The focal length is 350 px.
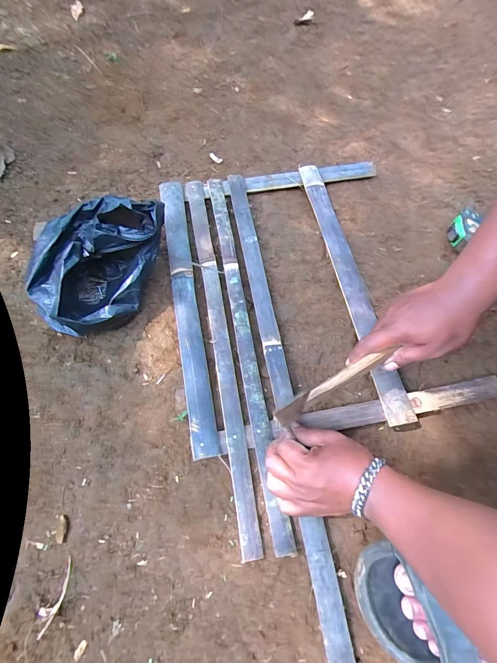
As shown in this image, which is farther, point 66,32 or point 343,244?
point 66,32

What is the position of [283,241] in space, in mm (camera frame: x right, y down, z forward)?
(60, -155, 594)

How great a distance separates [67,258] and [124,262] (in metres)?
0.099

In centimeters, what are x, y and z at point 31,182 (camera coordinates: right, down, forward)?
(-40.2, -27.6, 63.9)

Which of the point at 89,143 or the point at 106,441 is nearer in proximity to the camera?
the point at 106,441

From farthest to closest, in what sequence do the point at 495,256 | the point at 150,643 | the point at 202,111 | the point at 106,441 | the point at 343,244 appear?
the point at 202,111
the point at 343,244
the point at 106,441
the point at 150,643
the point at 495,256

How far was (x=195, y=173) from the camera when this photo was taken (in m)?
0.660

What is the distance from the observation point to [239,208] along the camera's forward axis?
59.6 centimetres

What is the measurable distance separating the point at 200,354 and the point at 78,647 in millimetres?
352

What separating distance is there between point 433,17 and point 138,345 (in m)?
1.162

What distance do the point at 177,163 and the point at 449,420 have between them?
641 mm

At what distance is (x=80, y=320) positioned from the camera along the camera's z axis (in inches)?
18.29

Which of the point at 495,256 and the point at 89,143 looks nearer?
the point at 495,256

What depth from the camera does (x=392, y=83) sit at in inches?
31.11

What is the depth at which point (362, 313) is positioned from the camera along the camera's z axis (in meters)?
0.515

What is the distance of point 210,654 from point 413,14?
4.640 feet

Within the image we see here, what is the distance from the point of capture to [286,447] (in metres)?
0.400

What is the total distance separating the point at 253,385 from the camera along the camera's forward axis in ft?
1.566

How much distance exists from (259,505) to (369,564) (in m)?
0.136

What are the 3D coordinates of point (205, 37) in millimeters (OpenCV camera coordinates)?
(-105, -728, 854)

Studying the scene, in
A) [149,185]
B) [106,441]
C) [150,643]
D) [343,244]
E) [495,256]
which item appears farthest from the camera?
[149,185]

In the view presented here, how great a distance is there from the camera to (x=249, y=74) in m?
0.806

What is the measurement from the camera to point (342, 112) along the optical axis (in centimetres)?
74.4
